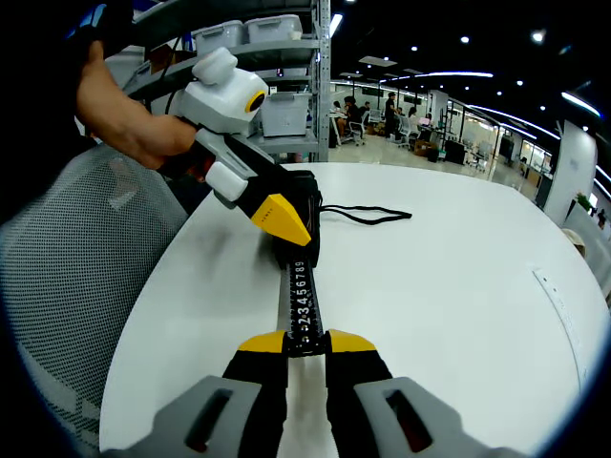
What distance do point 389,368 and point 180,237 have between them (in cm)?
29.9

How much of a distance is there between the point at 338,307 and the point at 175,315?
0.515ft

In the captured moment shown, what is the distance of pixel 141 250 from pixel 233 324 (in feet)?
0.631

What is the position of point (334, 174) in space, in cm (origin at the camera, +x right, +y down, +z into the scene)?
(5.7, -13.9, 43.7)

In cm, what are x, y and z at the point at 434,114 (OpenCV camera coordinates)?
(359.9, -349.4, 416.9)

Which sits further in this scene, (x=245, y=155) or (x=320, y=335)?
(x=245, y=155)

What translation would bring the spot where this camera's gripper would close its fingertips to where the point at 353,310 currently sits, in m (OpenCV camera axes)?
(0.035, 0.004, 0.042)

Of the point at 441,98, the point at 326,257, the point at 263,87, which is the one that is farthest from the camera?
the point at 441,98

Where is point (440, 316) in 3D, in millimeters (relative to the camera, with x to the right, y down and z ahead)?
(125, 77, 152)

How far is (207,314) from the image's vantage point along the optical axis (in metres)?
0.159

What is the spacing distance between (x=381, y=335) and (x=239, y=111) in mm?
233

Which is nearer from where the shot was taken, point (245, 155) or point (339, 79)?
point (245, 155)

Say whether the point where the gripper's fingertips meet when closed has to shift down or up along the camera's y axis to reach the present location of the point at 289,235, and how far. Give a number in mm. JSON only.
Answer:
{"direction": "up", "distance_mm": 62}

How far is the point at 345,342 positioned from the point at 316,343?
0.095ft

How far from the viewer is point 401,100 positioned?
4.521 metres

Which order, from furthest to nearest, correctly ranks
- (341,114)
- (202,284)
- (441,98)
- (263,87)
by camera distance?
1. (441,98)
2. (341,114)
3. (202,284)
4. (263,87)

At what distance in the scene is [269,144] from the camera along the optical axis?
90.8 cm

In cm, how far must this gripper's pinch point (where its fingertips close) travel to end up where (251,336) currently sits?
5.8

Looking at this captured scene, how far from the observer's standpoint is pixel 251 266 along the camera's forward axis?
0.690 ft

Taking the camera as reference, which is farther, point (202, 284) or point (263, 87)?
point (202, 284)

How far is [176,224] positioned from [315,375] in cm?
30.7

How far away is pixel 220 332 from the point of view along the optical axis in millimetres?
146

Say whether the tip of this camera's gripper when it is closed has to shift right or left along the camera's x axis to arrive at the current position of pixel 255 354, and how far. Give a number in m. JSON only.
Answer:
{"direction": "left", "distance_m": 0.028}

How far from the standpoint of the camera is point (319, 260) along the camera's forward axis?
219 millimetres

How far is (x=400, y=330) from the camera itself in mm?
147

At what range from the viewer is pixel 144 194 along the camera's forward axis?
0.229 meters

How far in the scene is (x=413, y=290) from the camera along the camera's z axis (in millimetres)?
180
